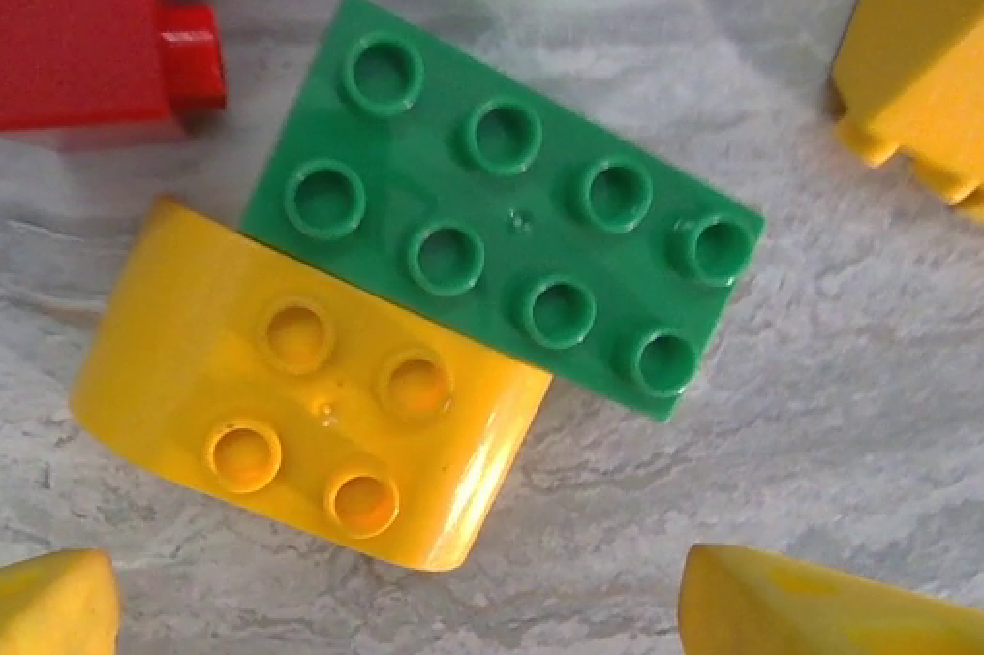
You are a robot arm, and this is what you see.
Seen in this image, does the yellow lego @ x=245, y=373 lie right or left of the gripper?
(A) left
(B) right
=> A
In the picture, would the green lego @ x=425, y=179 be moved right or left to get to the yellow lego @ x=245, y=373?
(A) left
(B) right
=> A
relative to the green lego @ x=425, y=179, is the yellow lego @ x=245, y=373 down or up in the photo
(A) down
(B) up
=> A
